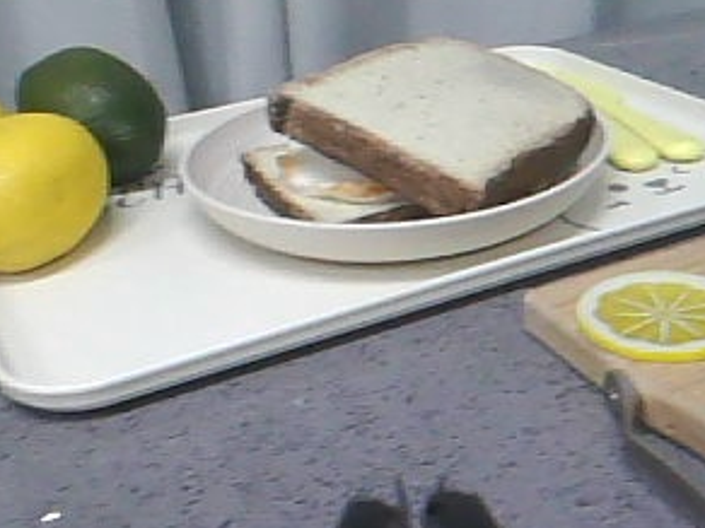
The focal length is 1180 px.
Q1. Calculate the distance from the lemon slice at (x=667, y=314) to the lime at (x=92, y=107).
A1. roughly 29.9 centimetres

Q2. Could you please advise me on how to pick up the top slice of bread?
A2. Grip it gently by the crust

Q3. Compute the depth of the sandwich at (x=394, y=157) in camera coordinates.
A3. roughly 48.3 centimetres

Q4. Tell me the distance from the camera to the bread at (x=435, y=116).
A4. roughly 51.7 centimetres

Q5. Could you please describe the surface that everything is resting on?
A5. It is a grey, speckled surface with a light-coloured curtain behind it.

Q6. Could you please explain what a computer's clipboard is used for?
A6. It temporarily holds copied or cut data so that it can be pasted elsewhere.

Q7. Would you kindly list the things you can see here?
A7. I can see a white tray, a plate with bread, yellow and green fruits, yellow utensils, and a citrus slice on a wooden board.

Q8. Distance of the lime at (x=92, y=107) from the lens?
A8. roughly 56.9 centimetres

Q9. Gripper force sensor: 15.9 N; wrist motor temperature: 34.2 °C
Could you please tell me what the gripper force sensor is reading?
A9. The gripper force sensor is reading 15.9 N.

